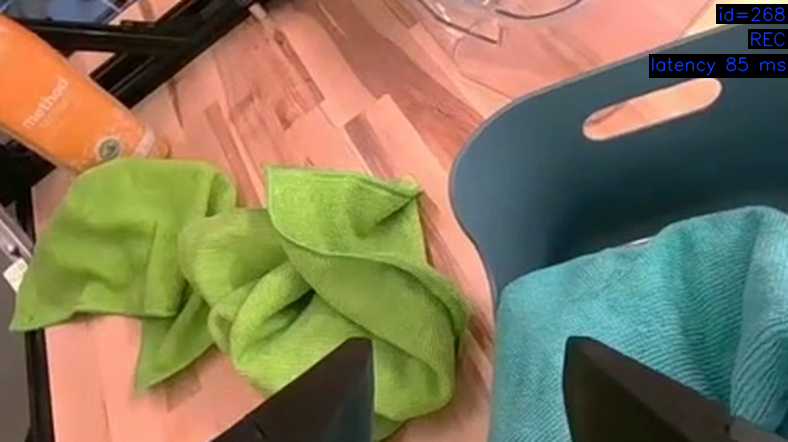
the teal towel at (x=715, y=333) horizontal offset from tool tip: Right by 90 mm.
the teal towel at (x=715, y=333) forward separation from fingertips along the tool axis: 94 mm.
